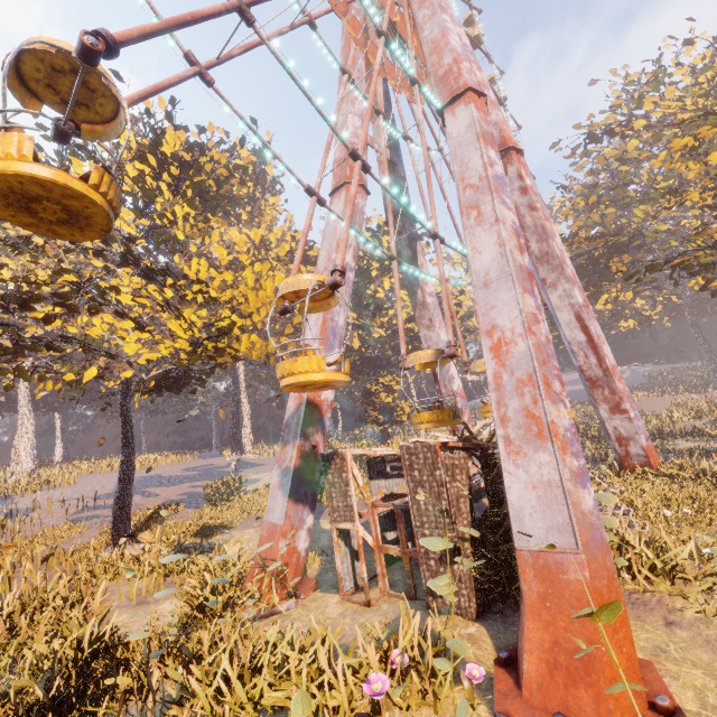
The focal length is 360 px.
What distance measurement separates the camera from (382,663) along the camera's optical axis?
237 inches

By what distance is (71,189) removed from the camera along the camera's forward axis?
506cm

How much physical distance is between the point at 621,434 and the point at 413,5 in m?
21.1

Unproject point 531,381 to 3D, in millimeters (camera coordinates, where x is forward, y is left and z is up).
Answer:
(7430, -3587, -476)

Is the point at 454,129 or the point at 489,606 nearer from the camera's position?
the point at 489,606

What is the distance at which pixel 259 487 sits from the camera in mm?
24453

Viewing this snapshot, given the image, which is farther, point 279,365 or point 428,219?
point 428,219

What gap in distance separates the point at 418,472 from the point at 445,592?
10.4 feet

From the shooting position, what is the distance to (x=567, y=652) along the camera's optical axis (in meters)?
5.48

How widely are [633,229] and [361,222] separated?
31.4 meters

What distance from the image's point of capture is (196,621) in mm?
9039

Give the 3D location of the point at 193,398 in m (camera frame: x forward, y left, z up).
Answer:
(68.94, 31.78, -7.65)

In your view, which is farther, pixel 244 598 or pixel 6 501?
pixel 6 501

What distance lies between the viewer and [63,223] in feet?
18.8

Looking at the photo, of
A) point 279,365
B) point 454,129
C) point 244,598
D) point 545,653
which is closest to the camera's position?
point 545,653

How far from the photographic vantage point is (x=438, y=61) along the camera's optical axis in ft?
44.9

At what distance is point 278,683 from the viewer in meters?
6.24

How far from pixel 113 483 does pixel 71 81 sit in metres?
33.0

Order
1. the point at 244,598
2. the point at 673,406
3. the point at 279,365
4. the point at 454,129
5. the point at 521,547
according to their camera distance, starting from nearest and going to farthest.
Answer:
the point at 521,547, the point at 279,365, the point at 244,598, the point at 454,129, the point at 673,406

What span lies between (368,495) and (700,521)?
10.4m

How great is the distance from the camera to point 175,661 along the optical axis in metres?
7.68

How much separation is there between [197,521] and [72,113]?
18.0m

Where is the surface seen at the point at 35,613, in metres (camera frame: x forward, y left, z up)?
(11.09, 9.99, -7.88)
